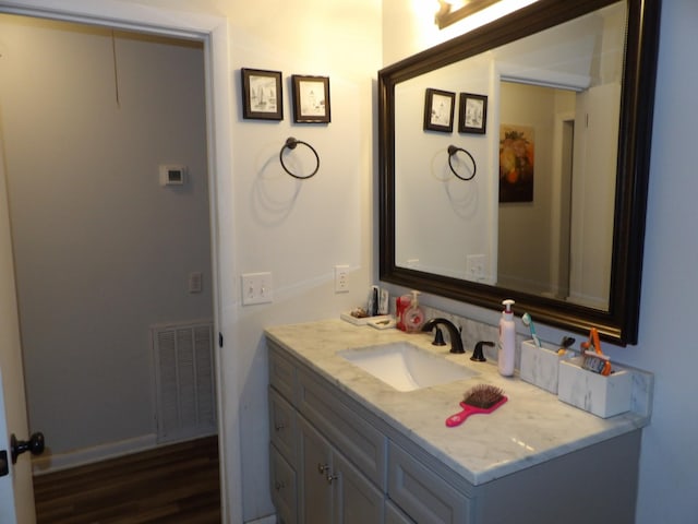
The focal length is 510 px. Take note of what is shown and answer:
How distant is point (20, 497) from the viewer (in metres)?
1.33

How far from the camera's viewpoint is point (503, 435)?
1167 mm

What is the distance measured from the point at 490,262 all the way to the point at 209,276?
1.86m

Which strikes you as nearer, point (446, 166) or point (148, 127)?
point (446, 166)

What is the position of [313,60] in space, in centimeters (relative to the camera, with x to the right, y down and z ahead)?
(-15, -83, 210)

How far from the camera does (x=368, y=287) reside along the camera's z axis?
2346 millimetres

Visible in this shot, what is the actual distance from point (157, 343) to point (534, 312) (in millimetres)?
2234

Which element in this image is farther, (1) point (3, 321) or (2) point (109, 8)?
(2) point (109, 8)

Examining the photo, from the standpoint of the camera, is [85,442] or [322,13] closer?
[322,13]

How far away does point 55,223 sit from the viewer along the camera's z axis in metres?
2.68

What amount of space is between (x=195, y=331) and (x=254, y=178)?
4.54 feet

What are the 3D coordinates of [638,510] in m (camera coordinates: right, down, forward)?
(0.74, 0.64, 1.31)

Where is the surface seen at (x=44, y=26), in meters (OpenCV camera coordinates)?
(-1.55, -1.19, 2.58)

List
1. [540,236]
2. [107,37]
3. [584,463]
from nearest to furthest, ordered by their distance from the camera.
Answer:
[584,463], [540,236], [107,37]

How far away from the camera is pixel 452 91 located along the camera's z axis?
6.21ft

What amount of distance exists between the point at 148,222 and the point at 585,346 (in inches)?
94.3

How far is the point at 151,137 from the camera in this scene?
2.86m

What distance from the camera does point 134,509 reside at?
247cm

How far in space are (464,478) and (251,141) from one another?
4.84 feet

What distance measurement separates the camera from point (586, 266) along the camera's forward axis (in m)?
1.41

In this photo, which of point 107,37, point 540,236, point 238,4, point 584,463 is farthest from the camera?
point 107,37

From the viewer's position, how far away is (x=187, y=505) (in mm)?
2488

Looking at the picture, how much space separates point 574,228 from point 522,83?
497 mm
